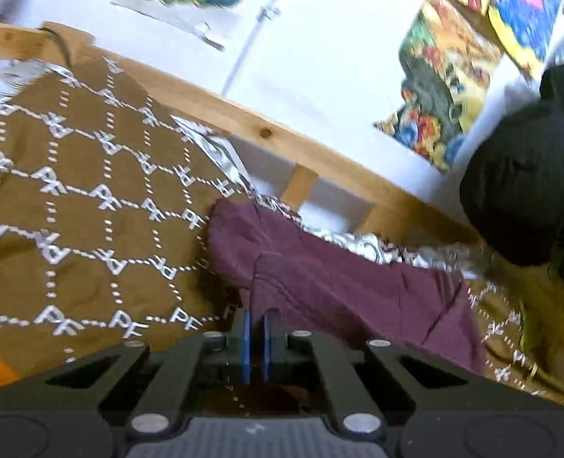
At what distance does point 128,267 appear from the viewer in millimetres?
342

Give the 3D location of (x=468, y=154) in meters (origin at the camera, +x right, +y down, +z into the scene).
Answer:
(0.464, -0.184, 0.794)

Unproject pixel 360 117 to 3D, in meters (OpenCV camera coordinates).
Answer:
(0.169, -0.236, 0.727)

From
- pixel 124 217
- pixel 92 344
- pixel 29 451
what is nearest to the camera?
pixel 29 451

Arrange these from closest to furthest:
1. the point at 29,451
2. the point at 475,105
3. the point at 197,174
1. the point at 29,451
2. the point at 197,174
3. the point at 475,105

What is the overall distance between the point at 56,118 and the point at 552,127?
2.412 feet

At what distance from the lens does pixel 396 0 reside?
2.069 feet

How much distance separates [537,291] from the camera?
64.1 cm

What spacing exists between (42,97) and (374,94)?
624 millimetres

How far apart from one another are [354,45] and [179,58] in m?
0.353

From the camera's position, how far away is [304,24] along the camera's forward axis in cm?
63.5

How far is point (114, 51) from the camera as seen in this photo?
1.947 ft

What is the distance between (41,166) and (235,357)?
305mm

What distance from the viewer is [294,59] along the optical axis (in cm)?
66.2

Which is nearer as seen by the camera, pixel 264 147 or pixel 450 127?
pixel 264 147

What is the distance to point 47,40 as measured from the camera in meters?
0.474

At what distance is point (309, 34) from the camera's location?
25.40 inches

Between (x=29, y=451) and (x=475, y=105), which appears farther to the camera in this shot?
(x=475, y=105)

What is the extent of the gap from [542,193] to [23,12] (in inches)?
41.27

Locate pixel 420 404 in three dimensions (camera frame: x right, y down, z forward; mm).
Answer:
(28, 35, 63)

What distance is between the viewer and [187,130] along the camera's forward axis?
1.921ft

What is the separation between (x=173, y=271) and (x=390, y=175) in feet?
1.861

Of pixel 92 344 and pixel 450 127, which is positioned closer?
pixel 92 344
